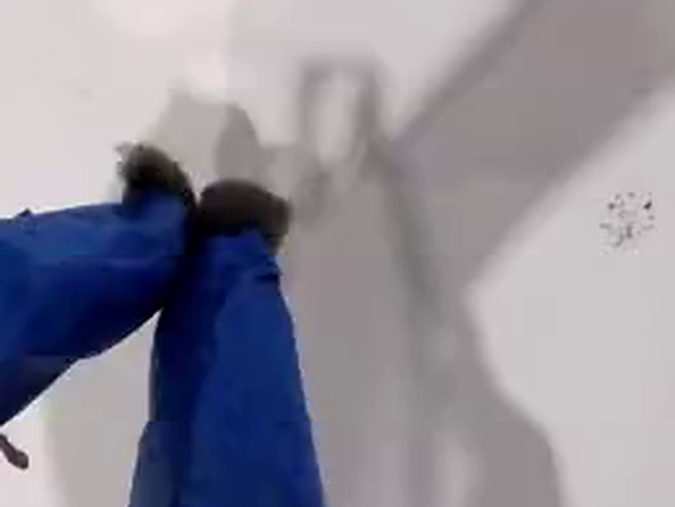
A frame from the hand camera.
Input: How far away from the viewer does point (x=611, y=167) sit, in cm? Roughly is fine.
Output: 16 cm
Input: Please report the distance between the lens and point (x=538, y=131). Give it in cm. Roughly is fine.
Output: 16 cm
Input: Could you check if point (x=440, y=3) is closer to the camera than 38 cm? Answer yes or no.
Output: yes
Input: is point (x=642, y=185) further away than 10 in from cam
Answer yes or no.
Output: no
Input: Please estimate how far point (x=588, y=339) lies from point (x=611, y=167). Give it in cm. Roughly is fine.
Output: 2 cm
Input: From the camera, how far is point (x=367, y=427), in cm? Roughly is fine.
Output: 18 cm
